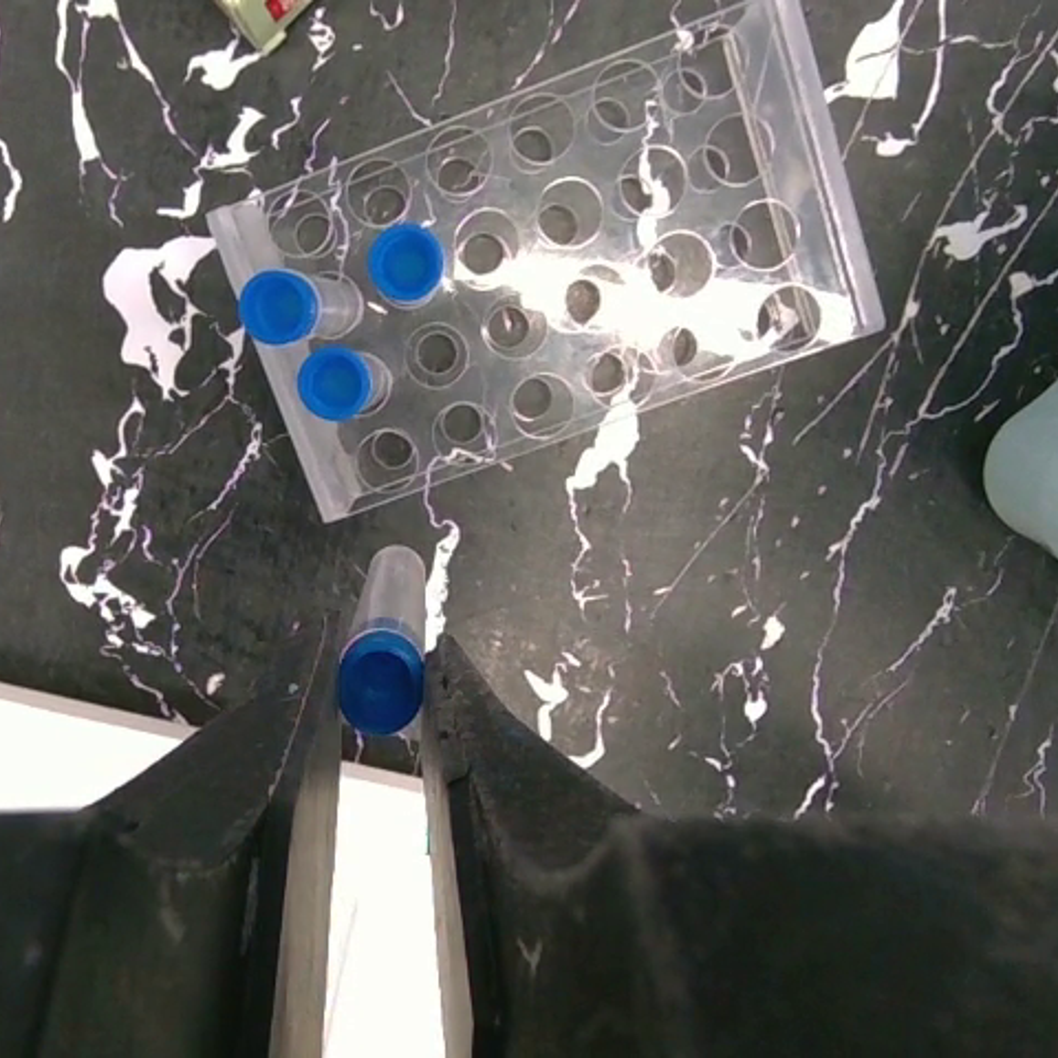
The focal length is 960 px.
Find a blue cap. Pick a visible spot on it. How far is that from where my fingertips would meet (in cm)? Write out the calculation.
Where the fingertips would meet: at (379, 652), depth ≈ 14.9 cm
Blue cap: at (382, 662), depth ≈ 13.1 cm
Ahead = object depth − fingertip depth = 13.1 − 14.9 = -1.8 cm
Right of the fingertips ≈ 0.1 cm
Down from the fingertips ≈ -0.1 cm
Straight-line distance = √(ahead² + right² + down²) = √((-1.8)² + 0.1² + (-0.1)²) = 1.8 cm
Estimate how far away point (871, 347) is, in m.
0.240
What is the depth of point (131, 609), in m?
0.268
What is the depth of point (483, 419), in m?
0.248
